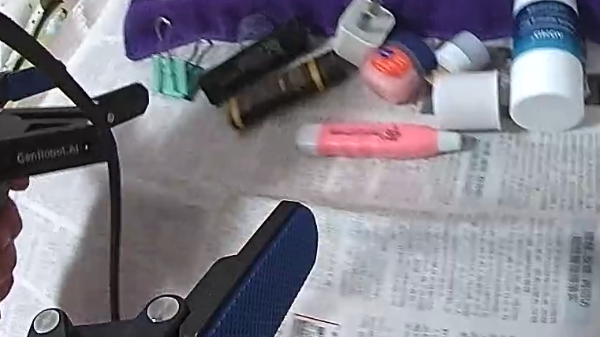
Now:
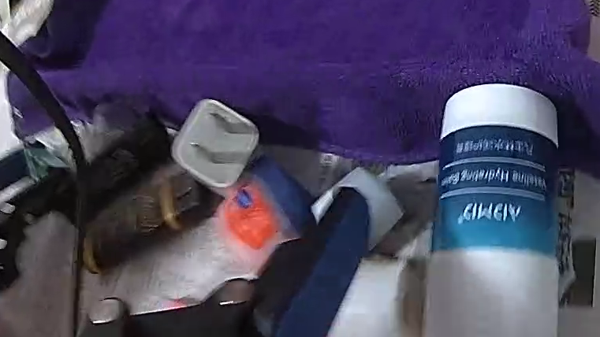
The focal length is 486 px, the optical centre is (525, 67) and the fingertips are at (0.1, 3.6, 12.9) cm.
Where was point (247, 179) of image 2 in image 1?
[387, 43]
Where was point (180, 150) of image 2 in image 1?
[342, 26]
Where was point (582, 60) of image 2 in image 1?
out of view
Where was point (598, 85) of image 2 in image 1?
out of view
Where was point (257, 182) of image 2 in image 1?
[395, 43]
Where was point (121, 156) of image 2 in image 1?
[269, 45]
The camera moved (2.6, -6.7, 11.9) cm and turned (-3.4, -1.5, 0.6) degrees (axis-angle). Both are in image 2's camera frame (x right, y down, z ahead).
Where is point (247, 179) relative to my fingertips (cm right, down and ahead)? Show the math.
Same point in image 1: (387, 43)
Lens distortion: too large to triangulate
Depth by eye: about 14.4 cm
Right of the camera: about -9.6 cm
Down from the camera: about 3.8 cm
Offset = (right, down, depth) - fingertips = (-9.6, 3.8, 14.4) - (0.1, 3.6, 12.9) = (-9.7, 0.2, 1.5) cm
Would closing now pinch that exact spot? no
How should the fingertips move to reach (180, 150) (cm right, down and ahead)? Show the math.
Same point in image 1: (342, 26)
Lens distortion: too large to triangulate
Depth by eye: about 14.0 cm
Right of the camera: about -12.4 cm
Down from the camera: about 3.0 cm
Offset = (right, down, depth) - fingertips = (-12.4, 3.0, 14.0) - (0.1, 3.6, 12.9) = (-12.5, -0.6, 1.1) cm
Would closing now pinch that exact spot? no
